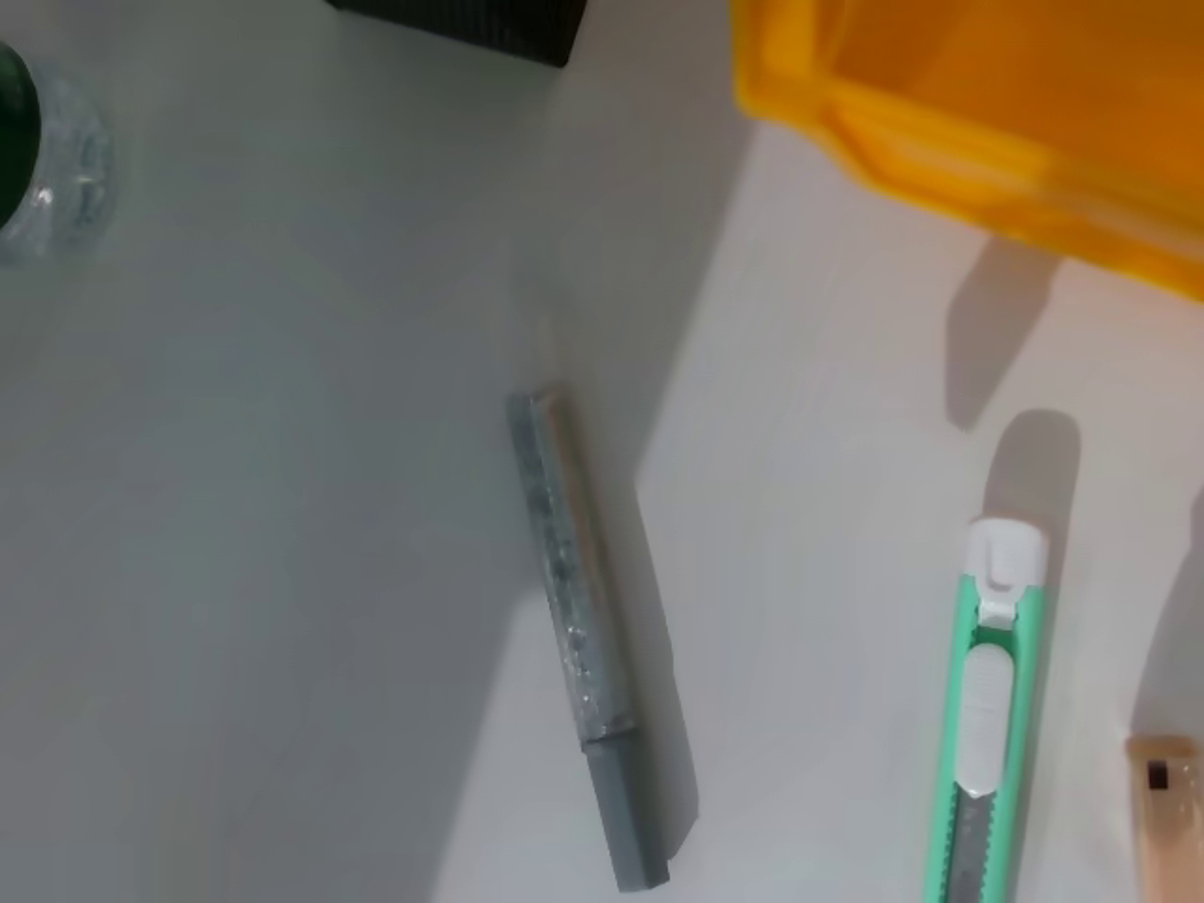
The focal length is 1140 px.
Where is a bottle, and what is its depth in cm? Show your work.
Pixel: (57, 142)
Edge pixels: (56, 70), (56, 254)
Span in the image = 254 − 70 = 184 px
Physical span ≈ 5.0 cm
Depth = focal length × physical span ÷ span in the image = 1140 × 5.0 ÷ 184 = 31.0 cm
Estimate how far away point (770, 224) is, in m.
0.25
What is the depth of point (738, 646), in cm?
24.7
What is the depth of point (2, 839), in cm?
32.5
